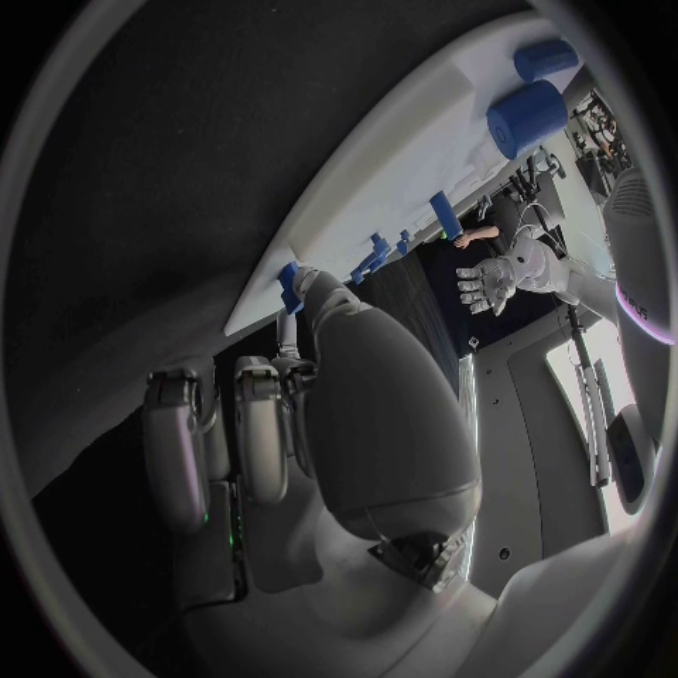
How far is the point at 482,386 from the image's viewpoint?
215.7 centimetres

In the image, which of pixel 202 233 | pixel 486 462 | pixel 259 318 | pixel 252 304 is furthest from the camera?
pixel 486 462

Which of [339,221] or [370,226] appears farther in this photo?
[370,226]

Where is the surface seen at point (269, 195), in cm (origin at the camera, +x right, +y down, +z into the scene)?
(-2.9, -5.2, 7.4)

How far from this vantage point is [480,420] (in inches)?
71.64

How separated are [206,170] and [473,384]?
3104 millimetres

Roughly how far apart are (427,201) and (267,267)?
149 mm

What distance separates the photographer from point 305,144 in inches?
2.38

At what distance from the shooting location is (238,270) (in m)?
0.107

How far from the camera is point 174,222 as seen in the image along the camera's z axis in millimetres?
48

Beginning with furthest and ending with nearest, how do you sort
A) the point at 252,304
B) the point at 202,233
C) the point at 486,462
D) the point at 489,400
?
the point at 489,400 > the point at 486,462 > the point at 252,304 > the point at 202,233

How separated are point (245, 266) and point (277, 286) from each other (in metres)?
0.049

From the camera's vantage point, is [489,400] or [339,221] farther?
[489,400]

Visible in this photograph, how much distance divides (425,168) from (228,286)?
0.136m

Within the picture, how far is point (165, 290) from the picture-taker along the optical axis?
70 millimetres

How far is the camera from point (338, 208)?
82mm

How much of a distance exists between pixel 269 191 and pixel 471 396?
2.939m

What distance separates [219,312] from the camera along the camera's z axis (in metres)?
0.134

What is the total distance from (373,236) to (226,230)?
0.111m

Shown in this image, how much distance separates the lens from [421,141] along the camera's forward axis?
60 mm

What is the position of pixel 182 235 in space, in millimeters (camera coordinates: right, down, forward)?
(-58, -32, 56)

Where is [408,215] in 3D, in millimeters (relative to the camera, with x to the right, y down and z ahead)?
(70, -93, 157)

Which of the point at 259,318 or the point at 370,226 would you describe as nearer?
the point at 370,226
